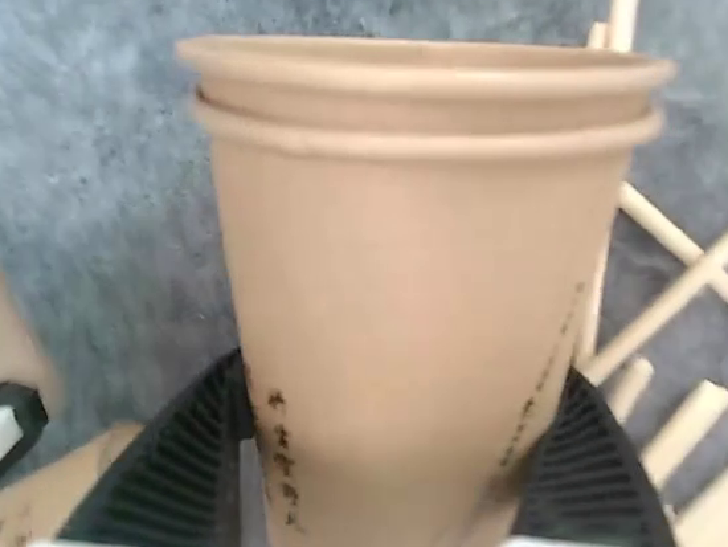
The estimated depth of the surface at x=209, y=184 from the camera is 153mm.
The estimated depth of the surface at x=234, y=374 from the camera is 121mm.
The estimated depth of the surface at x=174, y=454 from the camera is 96mm.
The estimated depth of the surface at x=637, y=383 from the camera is 161mm.
